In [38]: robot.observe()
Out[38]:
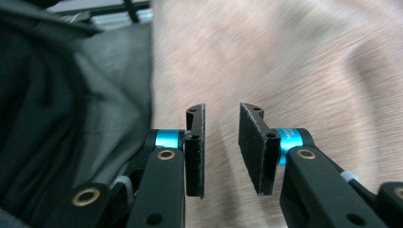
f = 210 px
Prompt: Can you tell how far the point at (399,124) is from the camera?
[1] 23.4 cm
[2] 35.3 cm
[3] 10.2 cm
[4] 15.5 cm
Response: [4]

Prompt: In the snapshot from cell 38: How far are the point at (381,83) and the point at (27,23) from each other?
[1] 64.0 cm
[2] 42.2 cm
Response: [2]

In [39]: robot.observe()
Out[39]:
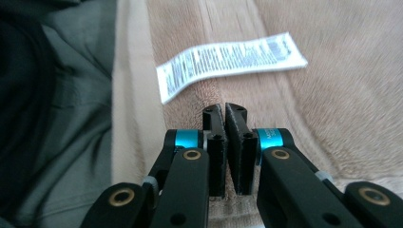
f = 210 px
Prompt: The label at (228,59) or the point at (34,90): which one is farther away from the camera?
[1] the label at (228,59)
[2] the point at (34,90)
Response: [2]

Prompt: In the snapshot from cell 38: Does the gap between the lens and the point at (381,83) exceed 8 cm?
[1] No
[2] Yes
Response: [2]

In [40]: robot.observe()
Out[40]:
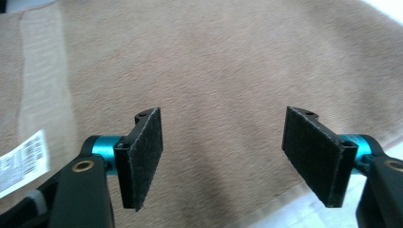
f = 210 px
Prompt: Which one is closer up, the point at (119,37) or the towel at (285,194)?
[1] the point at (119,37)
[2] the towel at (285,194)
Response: [2]

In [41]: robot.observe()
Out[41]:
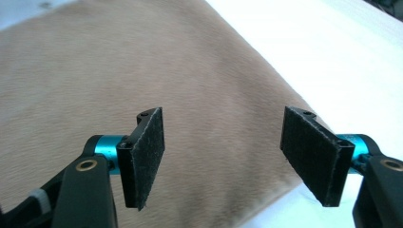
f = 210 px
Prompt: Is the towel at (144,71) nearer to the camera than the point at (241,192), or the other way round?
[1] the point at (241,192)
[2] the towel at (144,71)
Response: [1]

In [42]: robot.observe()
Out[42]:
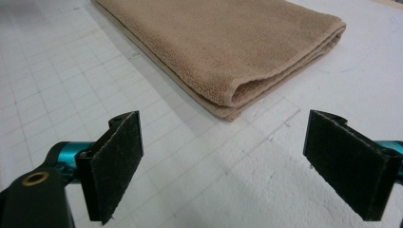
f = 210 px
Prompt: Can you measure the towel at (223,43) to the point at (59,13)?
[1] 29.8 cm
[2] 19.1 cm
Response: [1]

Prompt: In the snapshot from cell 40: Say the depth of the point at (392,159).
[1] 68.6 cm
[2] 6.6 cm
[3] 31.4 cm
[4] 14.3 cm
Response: [2]

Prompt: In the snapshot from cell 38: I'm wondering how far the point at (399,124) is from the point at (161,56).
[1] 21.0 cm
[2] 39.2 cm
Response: [1]

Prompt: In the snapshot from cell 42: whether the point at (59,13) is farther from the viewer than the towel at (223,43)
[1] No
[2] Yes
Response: [2]

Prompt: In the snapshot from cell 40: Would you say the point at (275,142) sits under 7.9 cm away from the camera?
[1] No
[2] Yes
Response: [1]

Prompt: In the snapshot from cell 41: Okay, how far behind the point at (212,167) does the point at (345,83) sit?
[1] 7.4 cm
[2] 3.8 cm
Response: [2]

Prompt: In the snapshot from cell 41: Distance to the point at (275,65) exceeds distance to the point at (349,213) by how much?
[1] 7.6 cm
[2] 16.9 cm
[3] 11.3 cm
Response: [1]

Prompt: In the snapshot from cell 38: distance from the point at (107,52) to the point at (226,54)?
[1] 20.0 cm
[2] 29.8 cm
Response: [1]

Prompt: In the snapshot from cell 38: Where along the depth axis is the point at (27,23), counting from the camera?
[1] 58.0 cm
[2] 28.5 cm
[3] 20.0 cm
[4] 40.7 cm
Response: [2]

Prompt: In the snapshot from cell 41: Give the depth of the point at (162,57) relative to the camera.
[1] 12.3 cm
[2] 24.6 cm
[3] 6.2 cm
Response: [2]

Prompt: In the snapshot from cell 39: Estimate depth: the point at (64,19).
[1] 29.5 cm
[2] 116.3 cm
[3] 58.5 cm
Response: [1]

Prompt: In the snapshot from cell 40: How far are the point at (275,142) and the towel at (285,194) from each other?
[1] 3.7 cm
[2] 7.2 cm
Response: [1]

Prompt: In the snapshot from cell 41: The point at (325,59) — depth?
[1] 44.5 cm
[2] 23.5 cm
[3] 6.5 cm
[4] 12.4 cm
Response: [2]

